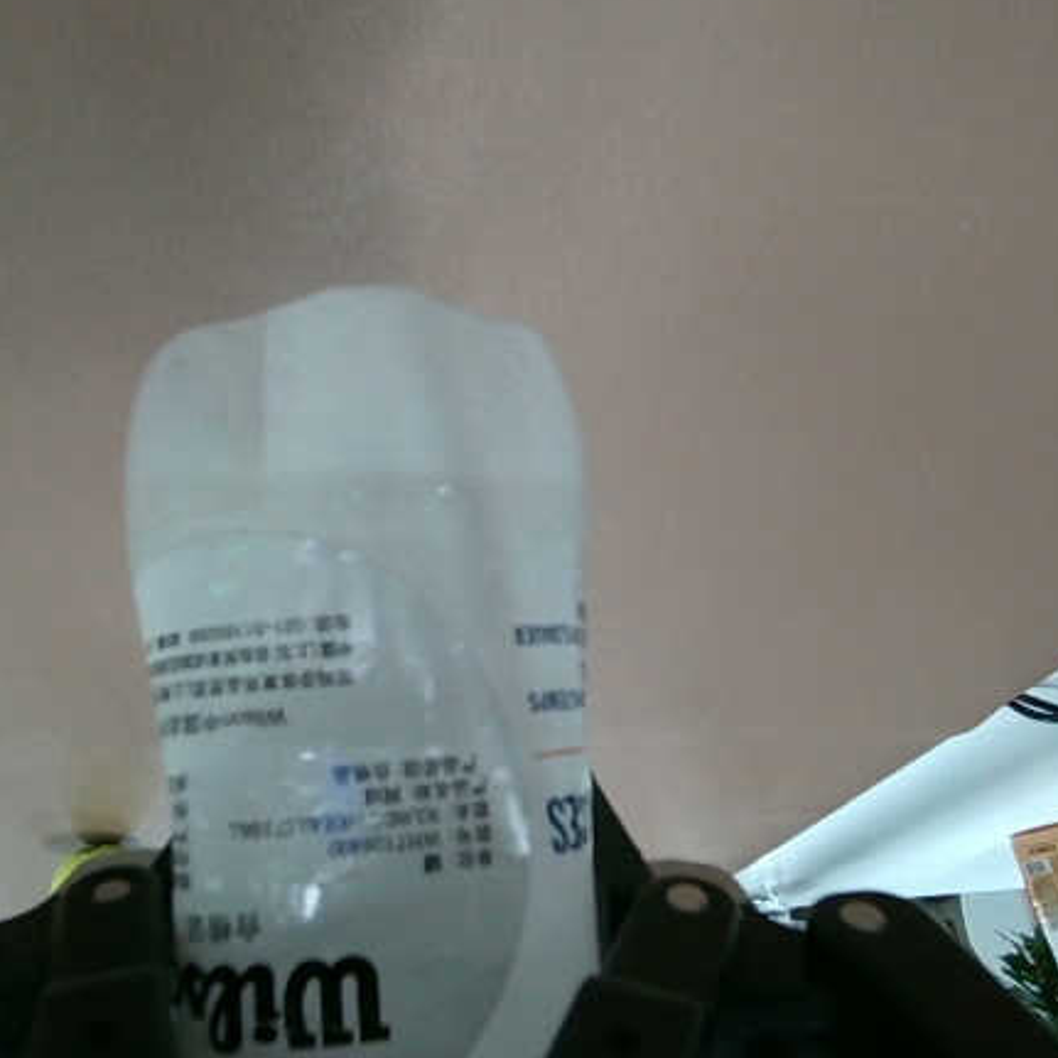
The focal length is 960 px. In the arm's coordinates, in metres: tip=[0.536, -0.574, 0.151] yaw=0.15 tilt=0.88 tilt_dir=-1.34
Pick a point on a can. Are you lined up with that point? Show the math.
Can: at (362, 794)
Where the gripper would land, going straight down: (369, 224)
Offset right in the image ≈ -0.002 m
Offset up in the image ≈ 0.070 m (measured parallel to the ground, though from here the point appears below the landing spot)
Image right, in the arm's axes = (cos(yaw), sin(yaw)) = (cos(0.15), sin(0.15)) = (0.989, 0.149)
Image up, in the arm's axes = (-sin(yaw), cos(yaw)) = (-0.149, 0.989)
Move = offset right · image right + offset up · image up = -0.002 · (0.989, 0.149) + 0.070 · (-0.149, 0.989) = (-0.012, 0.069) m
Target = tip + move = (0.536, -0.574) + (-0.012, 0.069) = (0.524, -0.505) m
Distance to move = √((-0.012)² + 0.069²) = 0.070 m
Lined up (within 0.02 m)? 0.070 ≥ 0.02, so no
